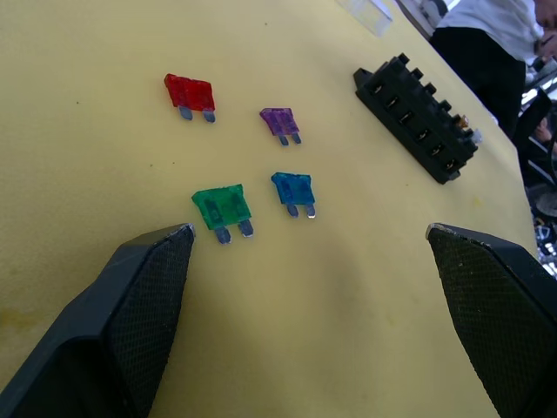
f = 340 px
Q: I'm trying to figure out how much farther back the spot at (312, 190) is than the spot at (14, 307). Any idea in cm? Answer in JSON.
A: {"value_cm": 7.7}
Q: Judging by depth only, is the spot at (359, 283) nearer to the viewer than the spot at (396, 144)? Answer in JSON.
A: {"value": true}
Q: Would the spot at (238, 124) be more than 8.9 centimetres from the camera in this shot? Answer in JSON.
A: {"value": true}
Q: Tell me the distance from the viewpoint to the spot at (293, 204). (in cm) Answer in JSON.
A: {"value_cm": 13.8}
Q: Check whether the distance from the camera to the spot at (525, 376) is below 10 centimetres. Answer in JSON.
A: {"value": true}
